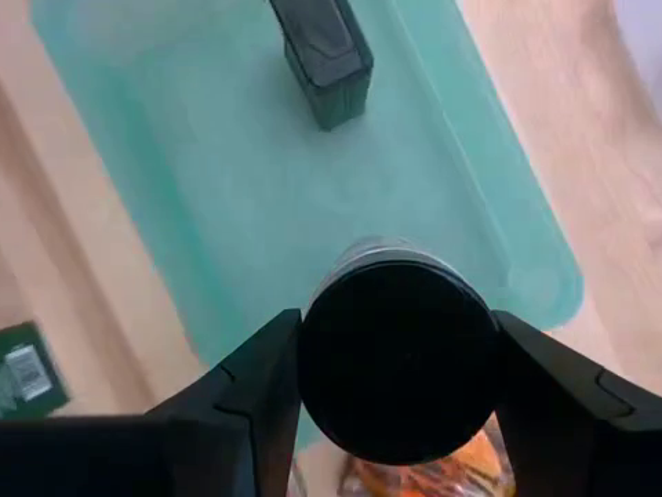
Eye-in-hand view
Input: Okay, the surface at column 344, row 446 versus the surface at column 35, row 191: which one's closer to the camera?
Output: Pretty sure it's the surface at column 344, row 446.
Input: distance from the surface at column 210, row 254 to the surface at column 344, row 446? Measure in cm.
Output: ~21.0 cm
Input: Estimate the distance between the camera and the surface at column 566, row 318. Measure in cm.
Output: Maybe 27.8 cm.
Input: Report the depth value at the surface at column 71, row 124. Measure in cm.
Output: Maybe 28.3 cm.
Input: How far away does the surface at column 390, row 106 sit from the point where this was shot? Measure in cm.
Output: 27.5 cm, roughly.
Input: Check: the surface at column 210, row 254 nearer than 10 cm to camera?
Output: No.
